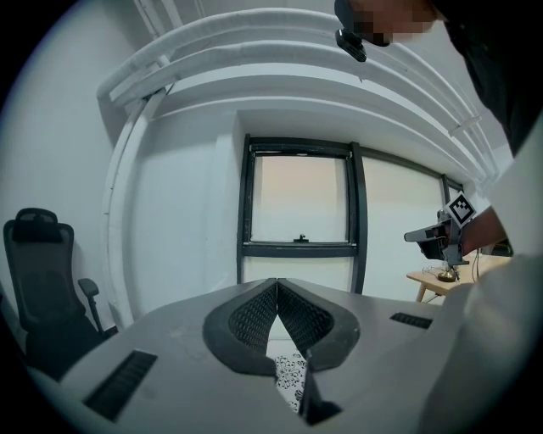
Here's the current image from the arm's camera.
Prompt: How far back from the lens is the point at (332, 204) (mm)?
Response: Close to 947 millimetres.

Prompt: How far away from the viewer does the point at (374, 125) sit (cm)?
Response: About 65.2 centimetres.

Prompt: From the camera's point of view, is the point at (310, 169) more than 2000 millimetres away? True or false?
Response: False.

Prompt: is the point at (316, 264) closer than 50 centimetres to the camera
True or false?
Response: False.

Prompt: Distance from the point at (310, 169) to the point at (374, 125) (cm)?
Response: roughly 60.2 centimetres

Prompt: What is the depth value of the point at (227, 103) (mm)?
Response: Roughly 658 millimetres.

